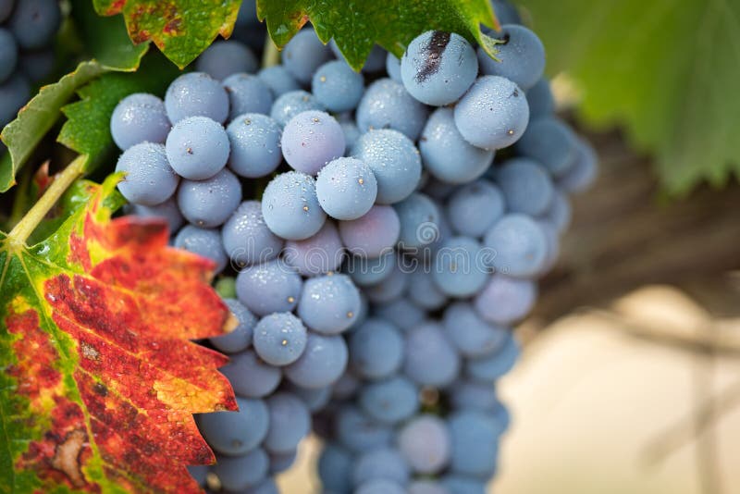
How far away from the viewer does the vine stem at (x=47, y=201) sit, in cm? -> 21.0 centimeters.
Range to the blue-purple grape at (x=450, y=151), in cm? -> Somewhere near 21.6 centimeters.
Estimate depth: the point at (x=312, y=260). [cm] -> It's roughly 21.4 centimeters from the lens.
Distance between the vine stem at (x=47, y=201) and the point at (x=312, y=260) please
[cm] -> I'd say 4.9 centimeters.
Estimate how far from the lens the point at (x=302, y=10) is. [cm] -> Close to 20.7 centimeters.
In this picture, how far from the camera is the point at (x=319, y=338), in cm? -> Roughly 21.8 centimeters.
